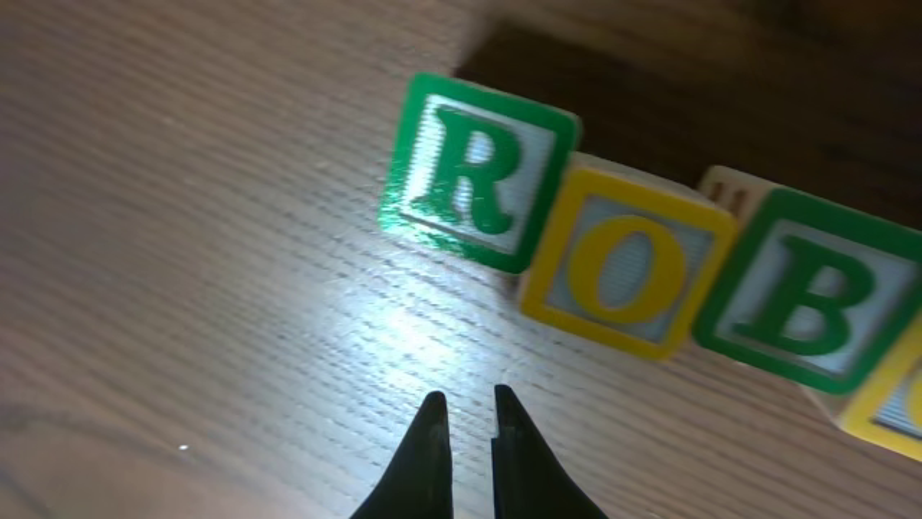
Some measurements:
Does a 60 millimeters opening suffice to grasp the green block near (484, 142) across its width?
Yep.
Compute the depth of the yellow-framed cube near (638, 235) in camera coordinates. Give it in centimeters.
7.9 centimeters.
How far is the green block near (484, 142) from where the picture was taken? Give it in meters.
0.080 meters.
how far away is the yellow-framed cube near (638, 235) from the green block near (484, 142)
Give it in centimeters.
3.1 centimeters.
